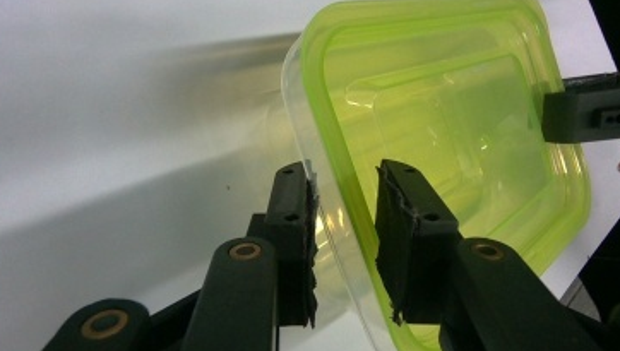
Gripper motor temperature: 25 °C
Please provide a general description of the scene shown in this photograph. The photograph shows a clear plastic container with a translucent yellow-green lid on a pale surface. The black jaws of a gripper are positioned around its rim, and another dark gripper-like part is visible at the right side. Soft shadows fall across the pale surface on the left.
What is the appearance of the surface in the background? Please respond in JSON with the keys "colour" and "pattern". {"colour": "white or pale grey", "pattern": "plain"}
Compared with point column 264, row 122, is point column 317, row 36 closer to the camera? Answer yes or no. Yes
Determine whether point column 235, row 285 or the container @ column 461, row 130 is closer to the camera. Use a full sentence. Of point column 235, row 285 and the container @ column 461, row 130, nearest the camera position is point column 235, row 285.
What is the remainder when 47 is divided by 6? The remainder is 5.
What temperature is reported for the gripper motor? The reported gripper motor temperature is 25 °C.
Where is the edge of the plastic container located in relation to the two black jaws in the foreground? The edge of the plastic container is between the two black jaws.
